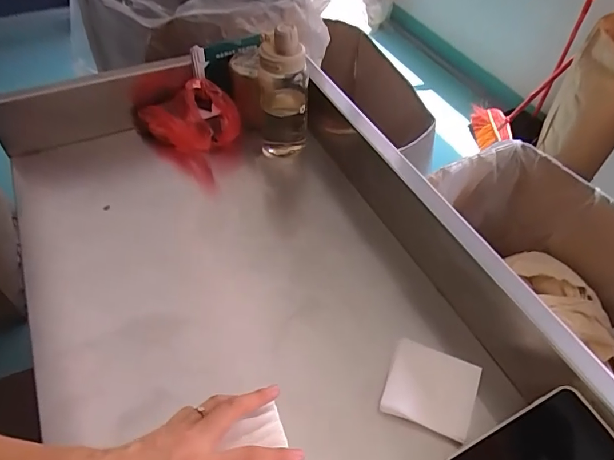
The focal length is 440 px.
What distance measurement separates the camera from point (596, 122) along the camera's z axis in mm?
1608

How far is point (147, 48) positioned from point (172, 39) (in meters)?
0.073

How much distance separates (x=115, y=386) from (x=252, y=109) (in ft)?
1.570

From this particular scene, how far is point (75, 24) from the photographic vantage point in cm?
169.5

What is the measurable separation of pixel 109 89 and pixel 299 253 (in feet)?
1.359

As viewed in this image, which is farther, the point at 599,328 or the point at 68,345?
the point at 599,328

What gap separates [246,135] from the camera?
2.610 ft

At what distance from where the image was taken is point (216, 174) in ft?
2.605

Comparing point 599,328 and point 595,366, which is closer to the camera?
point 595,366

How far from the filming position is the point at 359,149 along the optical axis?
2.345ft

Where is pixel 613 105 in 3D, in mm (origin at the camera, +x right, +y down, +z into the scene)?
(1071, -436, 1531)

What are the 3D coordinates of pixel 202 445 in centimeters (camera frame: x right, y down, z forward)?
(-8.2, 17.0, 34.5)

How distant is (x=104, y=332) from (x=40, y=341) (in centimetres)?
7.6

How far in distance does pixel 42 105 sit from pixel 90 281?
0.324 metres

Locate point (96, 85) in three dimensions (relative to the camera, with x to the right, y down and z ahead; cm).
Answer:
(-33.7, -23.2, 70.3)

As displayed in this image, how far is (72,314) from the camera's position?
0.553m

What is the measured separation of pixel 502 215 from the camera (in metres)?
1.080

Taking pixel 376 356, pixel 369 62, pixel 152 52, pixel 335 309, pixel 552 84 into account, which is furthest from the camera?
pixel 552 84

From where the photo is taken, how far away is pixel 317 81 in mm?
741

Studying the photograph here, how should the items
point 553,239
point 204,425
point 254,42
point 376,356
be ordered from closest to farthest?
point 204,425 → point 376,356 → point 254,42 → point 553,239

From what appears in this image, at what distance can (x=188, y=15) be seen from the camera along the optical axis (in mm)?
799

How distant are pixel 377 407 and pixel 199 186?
0.492 metres

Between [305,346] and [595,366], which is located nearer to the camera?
[595,366]
